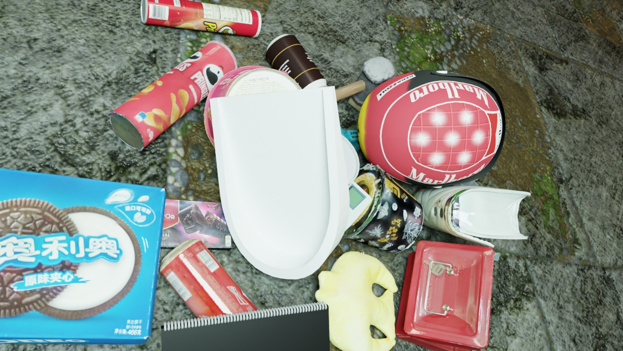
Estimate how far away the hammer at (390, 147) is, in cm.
93.4
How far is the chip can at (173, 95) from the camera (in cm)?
72.0
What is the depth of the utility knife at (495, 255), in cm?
87.1
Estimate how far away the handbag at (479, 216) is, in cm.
77.9
